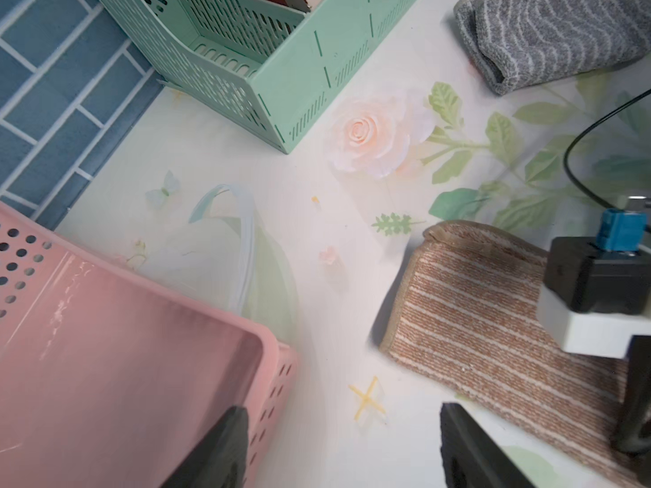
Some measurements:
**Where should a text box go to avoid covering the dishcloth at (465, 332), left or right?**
left

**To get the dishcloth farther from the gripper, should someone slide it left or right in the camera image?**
right

